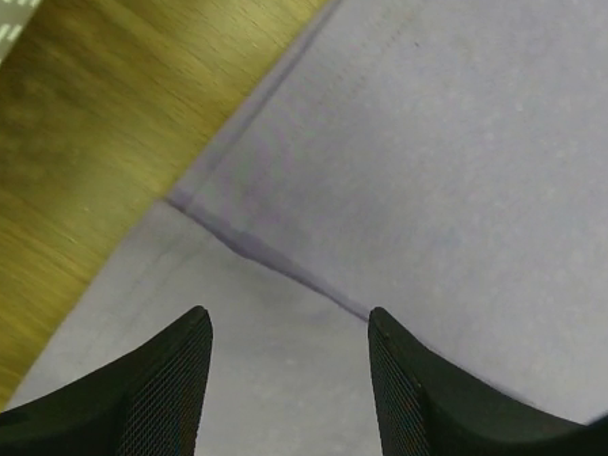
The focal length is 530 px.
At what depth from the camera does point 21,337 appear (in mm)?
188

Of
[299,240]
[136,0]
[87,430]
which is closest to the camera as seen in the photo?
[87,430]

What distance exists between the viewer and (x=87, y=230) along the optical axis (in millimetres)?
180

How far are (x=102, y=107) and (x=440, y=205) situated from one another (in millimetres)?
116

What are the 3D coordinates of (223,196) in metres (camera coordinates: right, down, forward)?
(-0.027, -0.011, 0.179)

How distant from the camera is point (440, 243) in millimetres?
188

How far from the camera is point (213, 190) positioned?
179mm

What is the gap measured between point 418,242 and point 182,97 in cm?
9.3

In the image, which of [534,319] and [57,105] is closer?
[57,105]

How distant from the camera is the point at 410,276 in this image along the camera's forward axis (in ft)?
0.626

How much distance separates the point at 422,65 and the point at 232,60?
0.199 feet

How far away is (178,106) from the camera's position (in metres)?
0.172

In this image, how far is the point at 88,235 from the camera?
0.181m

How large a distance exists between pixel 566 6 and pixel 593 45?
0.016 m

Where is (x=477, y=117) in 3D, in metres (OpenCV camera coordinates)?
(0.058, -0.037, 0.178)

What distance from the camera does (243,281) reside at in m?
0.187

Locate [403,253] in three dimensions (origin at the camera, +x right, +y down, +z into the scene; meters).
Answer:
(0.035, 0.009, 0.188)

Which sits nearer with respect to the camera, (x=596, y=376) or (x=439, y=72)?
(x=439, y=72)

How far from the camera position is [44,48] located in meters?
0.165

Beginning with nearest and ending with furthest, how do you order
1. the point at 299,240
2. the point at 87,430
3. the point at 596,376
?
the point at 87,430 → the point at 299,240 → the point at 596,376

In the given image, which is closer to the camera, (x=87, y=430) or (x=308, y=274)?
(x=87, y=430)

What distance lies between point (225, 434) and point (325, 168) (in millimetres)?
109

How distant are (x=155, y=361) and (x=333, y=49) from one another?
0.373 feet
